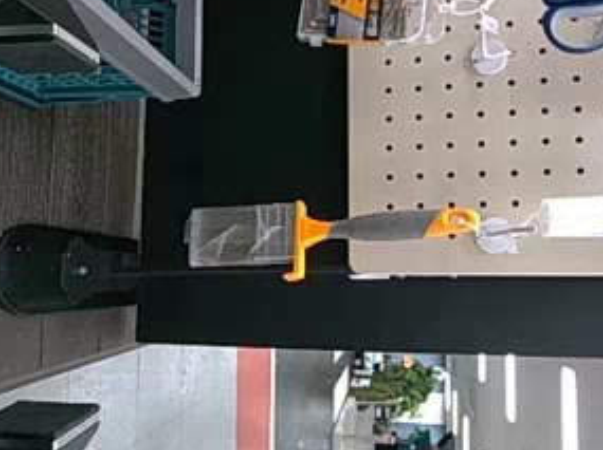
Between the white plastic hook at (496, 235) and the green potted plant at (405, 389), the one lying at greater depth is the green potted plant.
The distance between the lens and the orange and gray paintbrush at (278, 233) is 37.6 cm.
